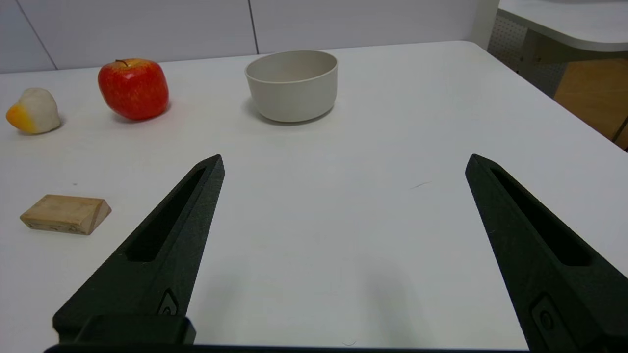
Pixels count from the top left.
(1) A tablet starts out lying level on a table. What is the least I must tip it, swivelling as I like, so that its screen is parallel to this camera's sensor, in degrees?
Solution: 52°
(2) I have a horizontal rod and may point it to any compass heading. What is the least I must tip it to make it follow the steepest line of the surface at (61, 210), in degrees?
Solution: 3°
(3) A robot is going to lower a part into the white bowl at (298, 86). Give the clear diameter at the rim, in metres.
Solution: 0.10 meters
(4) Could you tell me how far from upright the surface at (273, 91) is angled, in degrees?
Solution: 9°
